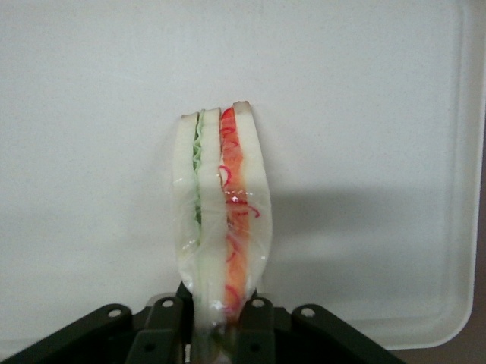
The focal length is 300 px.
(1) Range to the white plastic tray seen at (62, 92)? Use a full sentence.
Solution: From the viewpoint of this photo, the white plastic tray seen at (62, 92) is 19.4 cm away.
